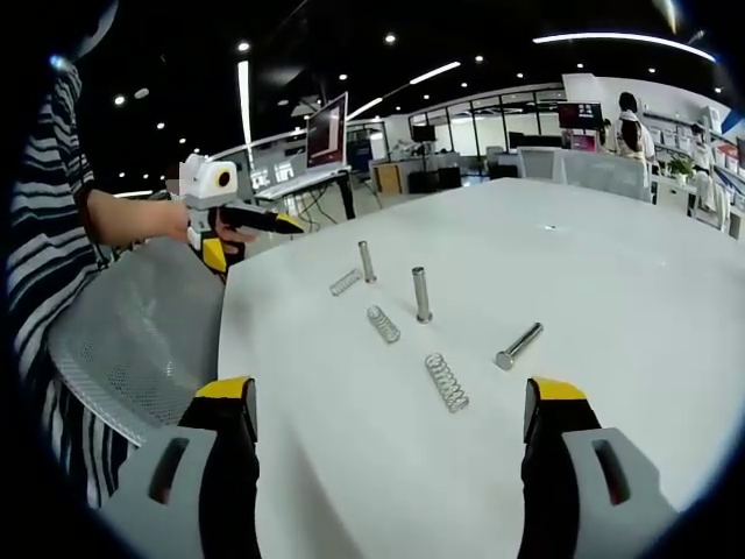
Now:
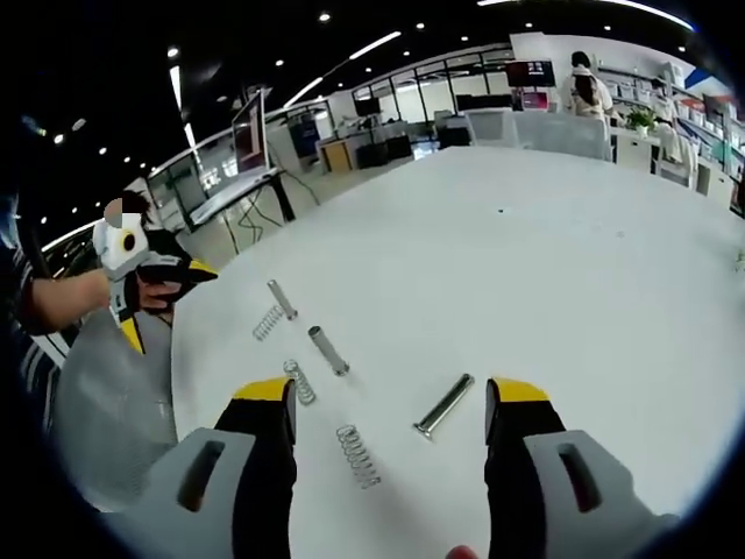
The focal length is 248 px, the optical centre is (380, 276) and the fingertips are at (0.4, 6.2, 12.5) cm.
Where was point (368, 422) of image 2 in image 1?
[453, 353]
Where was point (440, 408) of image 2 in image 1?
[521, 341]
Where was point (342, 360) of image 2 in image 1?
[428, 308]
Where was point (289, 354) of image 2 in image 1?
[370, 304]
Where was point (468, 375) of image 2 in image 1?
[539, 324]
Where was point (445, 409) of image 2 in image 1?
[523, 342]
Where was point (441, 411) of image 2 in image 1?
[521, 343]
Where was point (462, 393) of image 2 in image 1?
[535, 334]
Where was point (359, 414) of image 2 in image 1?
[443, 348]
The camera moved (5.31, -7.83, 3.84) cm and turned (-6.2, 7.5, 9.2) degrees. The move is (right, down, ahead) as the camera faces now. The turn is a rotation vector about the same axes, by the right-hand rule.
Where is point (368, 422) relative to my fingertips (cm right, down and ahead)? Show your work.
Match in image 1: (453, 353)
Lens distortion: too large to triangulate
Estimated depth ≈ 17.0 cm
Right of the camera ≈ -1.0 cm
Down from the camera ≈ 11.4 cm
Offset = (right, down, depth) − fingertips = (-1.0, 11.4, 17.0) − (0.4, 6.2, 12.5) = (-1.4, 5.2, 4.5) cm
Between the fingers? no
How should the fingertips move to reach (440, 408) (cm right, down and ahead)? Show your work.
Match in image 1: (521, 341)
Lens distortion: too large to triangulate
Estimated depth ≈ 15.8 cm
Right of the camera ≈ 4.3 cm
Down from the camera ≈ 9.5 cm
Offset = (right, down, depth) − fingertips = (4.3, 9.5, 15.8) − (0.4, 6.2, 12.5) = (3.9, 3.3, 3.3) cm
Between the fingers? no
